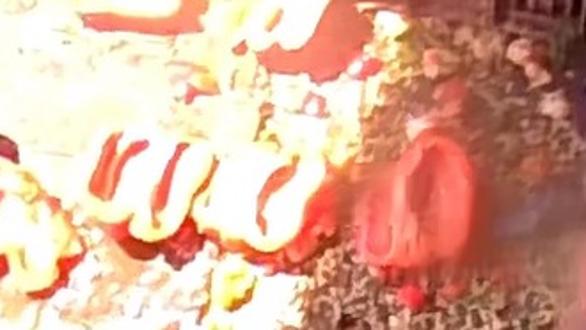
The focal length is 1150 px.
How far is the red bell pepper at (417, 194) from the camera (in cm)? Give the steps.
Opposite edges: (426, 129), (426, 277)
Real size ≈ 12.0 cm
Size in the image = 277 - 129 = 148 px
Depth = focal length · real size / size in the image = 1150 · 12.0 / 148 = 93.2 cm
